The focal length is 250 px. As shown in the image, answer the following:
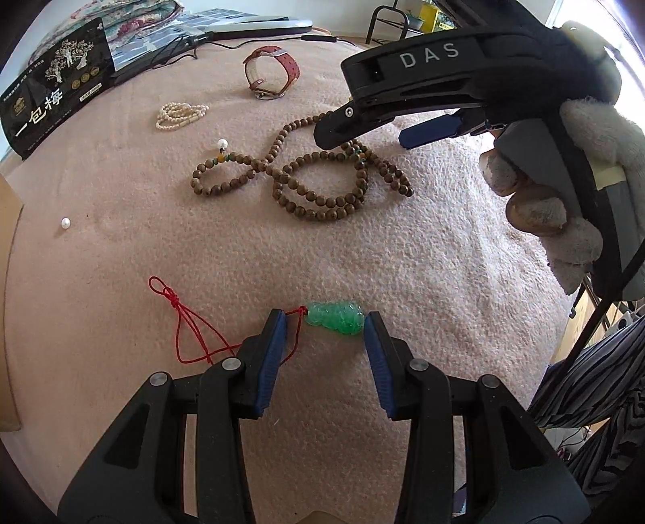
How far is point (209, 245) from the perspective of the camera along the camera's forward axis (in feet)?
0.431

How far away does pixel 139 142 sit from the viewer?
0.539 ft

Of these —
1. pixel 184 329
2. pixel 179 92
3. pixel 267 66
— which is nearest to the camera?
pixel 184 329

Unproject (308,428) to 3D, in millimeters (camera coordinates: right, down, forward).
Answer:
(-7, 83, 97)

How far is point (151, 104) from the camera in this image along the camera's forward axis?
7.70 inches

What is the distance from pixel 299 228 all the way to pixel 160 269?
86 millimetres

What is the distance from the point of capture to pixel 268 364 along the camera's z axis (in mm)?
78

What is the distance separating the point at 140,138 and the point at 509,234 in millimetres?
349

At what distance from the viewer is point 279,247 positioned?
0.137 meters

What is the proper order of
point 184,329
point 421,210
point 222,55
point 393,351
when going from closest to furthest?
1. point 393,351
2. point 184,329
3. point 421,210
4. point 222,55

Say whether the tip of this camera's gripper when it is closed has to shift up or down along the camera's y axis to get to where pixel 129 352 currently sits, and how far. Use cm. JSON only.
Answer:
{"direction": "down", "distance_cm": 1.8}

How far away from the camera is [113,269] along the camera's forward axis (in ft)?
0.371

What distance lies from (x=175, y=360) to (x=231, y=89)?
0.855ft

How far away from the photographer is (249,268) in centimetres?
12.9

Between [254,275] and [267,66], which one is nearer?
[254,275]

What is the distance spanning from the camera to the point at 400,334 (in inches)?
4.96

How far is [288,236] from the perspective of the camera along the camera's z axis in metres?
0.141

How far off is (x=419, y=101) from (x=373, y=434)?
15.5cm

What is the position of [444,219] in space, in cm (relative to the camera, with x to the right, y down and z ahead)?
(8.9, -2.5, 16.6)

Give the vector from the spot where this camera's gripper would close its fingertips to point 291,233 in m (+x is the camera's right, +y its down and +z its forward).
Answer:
(-0.018, -0.047, 0.012)

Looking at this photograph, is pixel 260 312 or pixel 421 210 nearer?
pixel 260 312

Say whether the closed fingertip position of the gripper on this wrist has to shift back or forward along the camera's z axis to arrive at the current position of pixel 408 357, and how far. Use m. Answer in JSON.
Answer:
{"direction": "back", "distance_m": 0.049}

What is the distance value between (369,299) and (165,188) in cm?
15.3

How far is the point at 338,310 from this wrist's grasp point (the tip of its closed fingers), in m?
0.012

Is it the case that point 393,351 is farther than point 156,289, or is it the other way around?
point 156,289

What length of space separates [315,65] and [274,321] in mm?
330

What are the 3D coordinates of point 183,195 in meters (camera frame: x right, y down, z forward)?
(-0.093, -0.039, 0.144)
